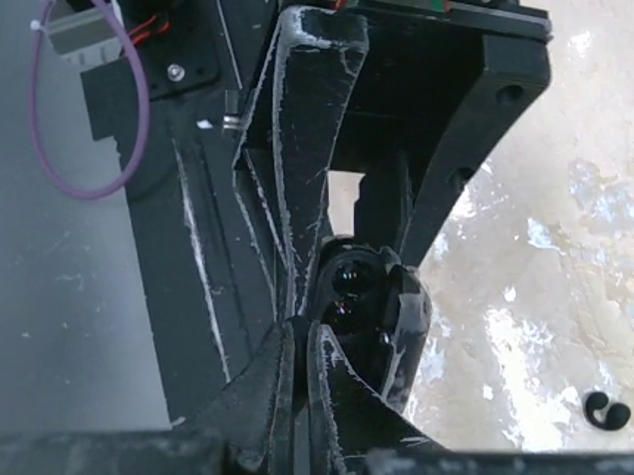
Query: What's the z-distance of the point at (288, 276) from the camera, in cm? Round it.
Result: About 19 cm
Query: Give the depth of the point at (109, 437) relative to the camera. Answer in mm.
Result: About 33 mm
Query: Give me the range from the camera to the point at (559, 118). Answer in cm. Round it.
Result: About 43 cm
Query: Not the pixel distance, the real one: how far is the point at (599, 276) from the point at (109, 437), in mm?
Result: About 424 mm
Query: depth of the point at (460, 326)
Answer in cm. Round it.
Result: About 41 cm
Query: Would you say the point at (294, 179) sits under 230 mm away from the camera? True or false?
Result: True
